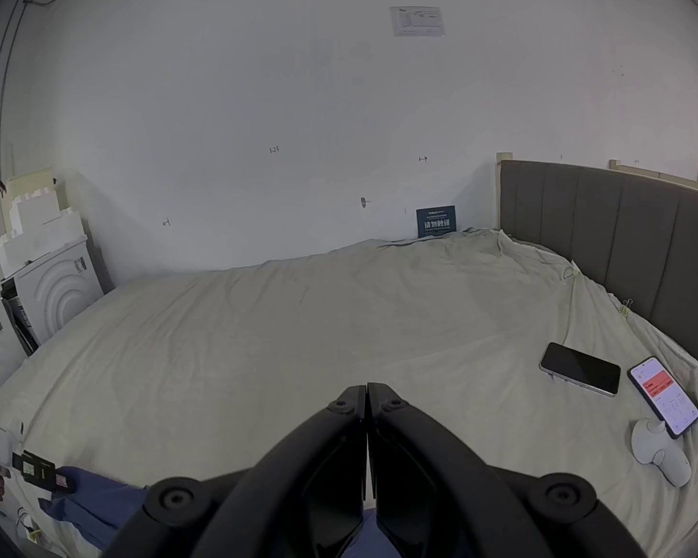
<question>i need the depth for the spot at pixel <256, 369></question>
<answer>50.9 cm</answer>
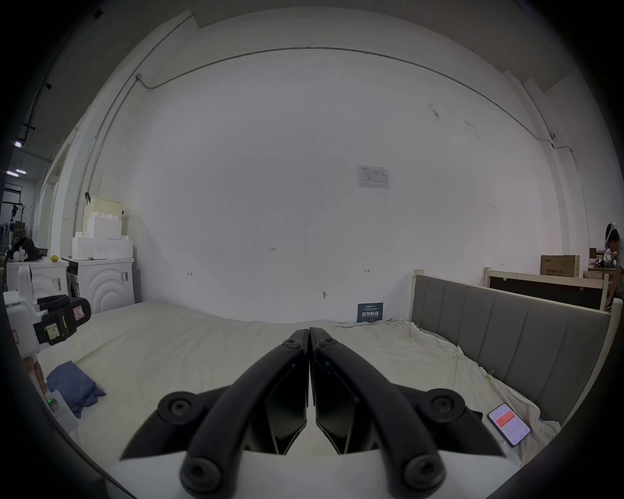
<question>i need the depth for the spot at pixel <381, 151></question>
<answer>117.0 cm</answer>
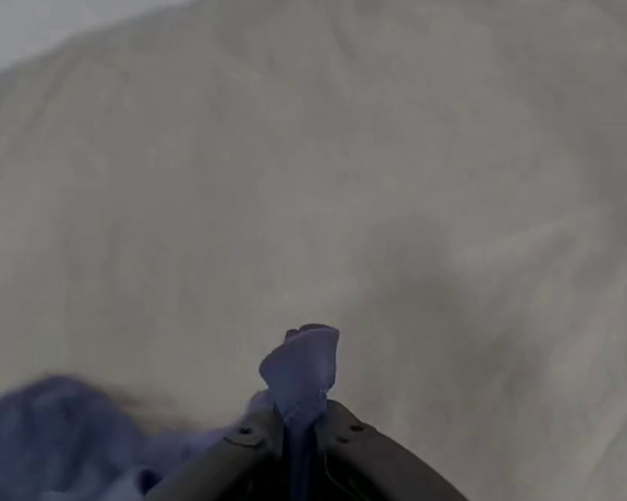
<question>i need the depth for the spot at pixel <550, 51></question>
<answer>36.2 cm</answer>
